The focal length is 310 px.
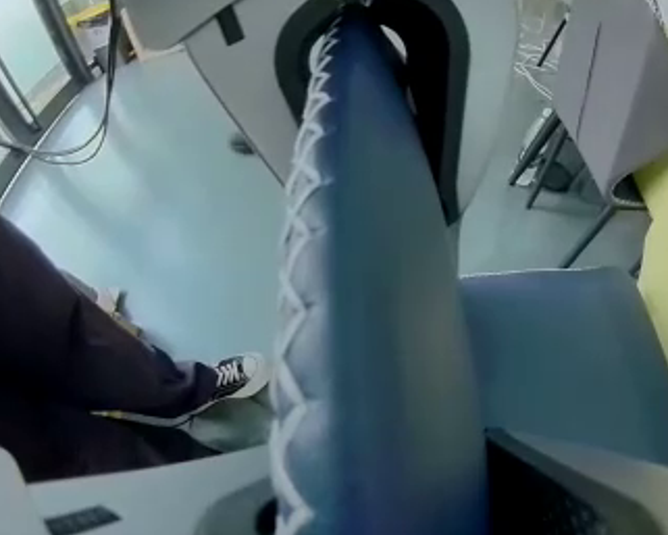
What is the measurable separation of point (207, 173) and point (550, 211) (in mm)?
1471

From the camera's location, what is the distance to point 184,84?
197.8 centimetres

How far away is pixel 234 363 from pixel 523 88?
203.2cm

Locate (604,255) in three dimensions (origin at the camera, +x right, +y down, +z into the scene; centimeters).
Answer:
(100.3, -5.4, 88.9)

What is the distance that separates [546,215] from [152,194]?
168.8cm

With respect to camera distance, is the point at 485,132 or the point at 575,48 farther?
the point at 575,48

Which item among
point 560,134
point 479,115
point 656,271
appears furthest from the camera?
point 560,134

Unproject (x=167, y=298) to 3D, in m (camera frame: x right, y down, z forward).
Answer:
(-0.589, 0.105, 1.118)

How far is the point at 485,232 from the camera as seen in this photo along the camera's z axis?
3.356 feet

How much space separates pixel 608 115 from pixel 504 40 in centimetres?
60.9

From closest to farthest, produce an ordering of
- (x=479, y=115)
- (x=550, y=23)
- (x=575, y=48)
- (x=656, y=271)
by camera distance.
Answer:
(x=479, y=115), (x=656, y=271), (x=575, y=48), (x=550, y=23)

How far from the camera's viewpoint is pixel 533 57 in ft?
5.585

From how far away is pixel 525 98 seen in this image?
4.741ft

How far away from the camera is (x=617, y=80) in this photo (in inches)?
14.34

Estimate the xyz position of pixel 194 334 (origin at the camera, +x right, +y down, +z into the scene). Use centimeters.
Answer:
(-45.2, 20.7, 102.3)

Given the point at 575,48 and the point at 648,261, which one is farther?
the point at 575,48

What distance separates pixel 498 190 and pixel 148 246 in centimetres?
141.1

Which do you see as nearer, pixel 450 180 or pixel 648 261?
pixel 450 180

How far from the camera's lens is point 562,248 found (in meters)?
0.928

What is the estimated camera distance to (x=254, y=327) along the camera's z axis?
0.992 metres

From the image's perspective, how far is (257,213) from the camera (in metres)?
1.240

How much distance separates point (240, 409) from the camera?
871 mm

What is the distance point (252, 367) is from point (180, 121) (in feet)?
4.848
